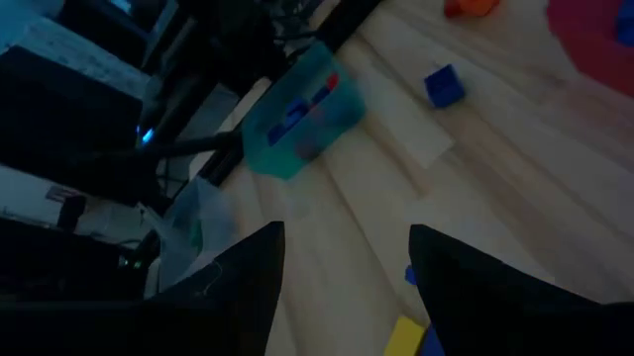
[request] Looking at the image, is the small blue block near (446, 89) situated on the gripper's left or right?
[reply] right
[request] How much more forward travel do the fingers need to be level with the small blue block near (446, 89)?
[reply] 0.246 m
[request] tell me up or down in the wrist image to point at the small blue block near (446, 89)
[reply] up
